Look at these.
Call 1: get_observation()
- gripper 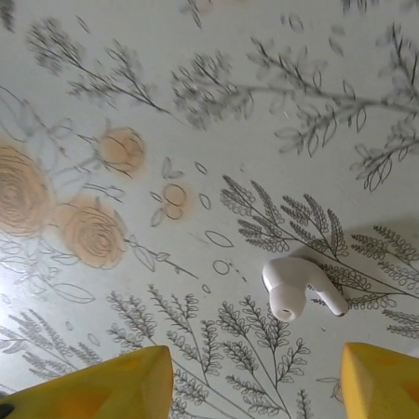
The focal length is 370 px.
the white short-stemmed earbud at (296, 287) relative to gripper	right: 1 cm / up: 0 cm / forward: 3 cm
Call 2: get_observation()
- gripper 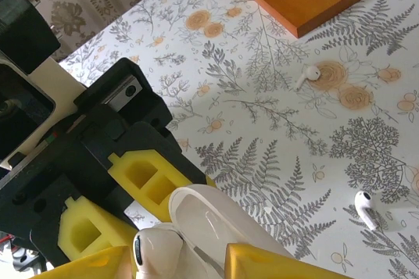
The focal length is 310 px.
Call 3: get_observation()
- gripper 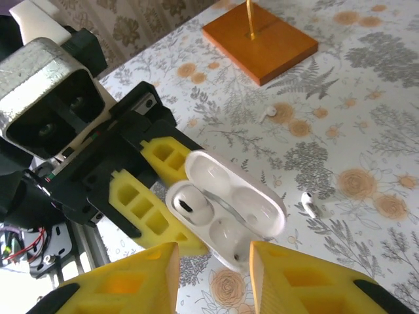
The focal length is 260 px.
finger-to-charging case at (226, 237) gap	3 cm
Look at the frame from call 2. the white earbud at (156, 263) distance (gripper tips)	1 cm
